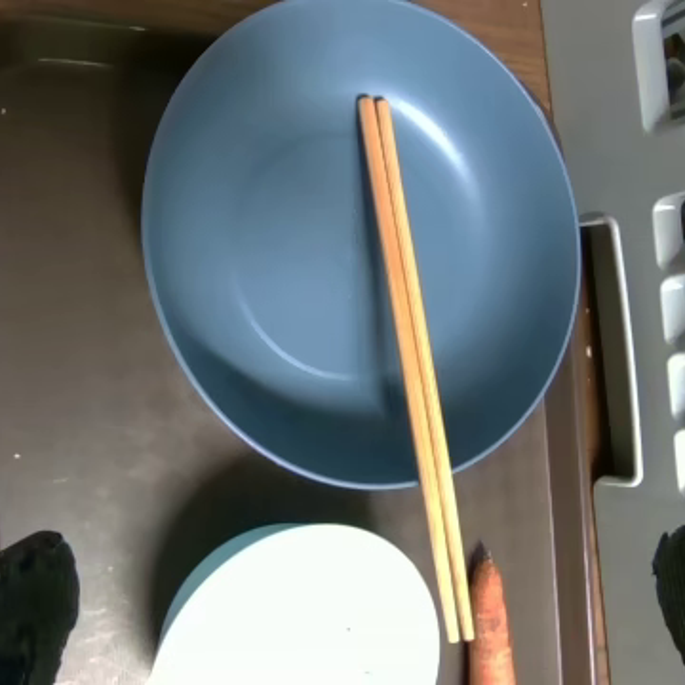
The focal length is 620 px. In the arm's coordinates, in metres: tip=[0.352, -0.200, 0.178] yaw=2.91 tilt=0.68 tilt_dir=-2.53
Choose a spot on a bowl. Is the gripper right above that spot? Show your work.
Bowl: at (303, 609)
Where the gripper would land: (152, 435)
Error right in the picture ~ 0.063 m
Error up in the picture ~ -0.079 m
Picture right, in the arm's axes = (cos(yaw), sin(yaw)) = (cos(2.91), sin(2.91)) = (-0.973, 0.230)
Picture up, in the arm's axes = (-sin(yaw), cos(yaw)) = (-0.230, -0.973)
Move = error right * picture right + error up * picture up = 0.063 * (-0.973, 0.230) + (-0.079) * (-0.230, -0.973) = (-0.043, 0.091) m
New position = tip + move = (0.352, -0.200) + (-0.043, 0.091) = (0.309, -0.109) m
Distance to move = sqrt((-0.043)**2 + 0.091**2) = 0.101 m
Lined up (within 0.02 m)? 0.101 >= 0.02, so no
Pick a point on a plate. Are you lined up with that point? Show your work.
Plate: at (322, 250)
Where the gripper would land: (152, 435)
Error right in the picture ~ 0.073 m
Error up in the picture ~ 0.083 m
Picture right, in the arm's axes = (cos(yaw), sin(yaw)) = (cos(2.91), sin(2.91)) = (-0.973, 0.230)
Picture up, in the arm's axes = (-sin(yaw), cos(yaw)) = (-0.230, -0.973)
Move = error right * picture right + error up * picture up = 0.073 * (-0.973, 0.230) + 0.083 * (-0.230, -0.973) = (-0.090, -0.064) m
New position = tip + move = (0.352, -0.200) + (-0.090, -0.064) = (0.262, -0.264) m
Distance to move = sqrt((-0.090)**2 + (-0.064)**2) = 0.110 m
Lined up (within 0.02 m)? 0.110 >= 0.02, so no
